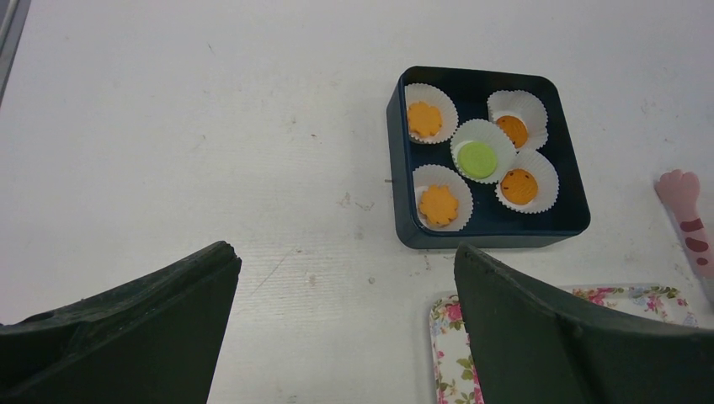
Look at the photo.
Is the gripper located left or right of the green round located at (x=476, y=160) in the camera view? Left.
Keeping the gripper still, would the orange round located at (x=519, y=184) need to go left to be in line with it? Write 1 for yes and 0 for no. 1
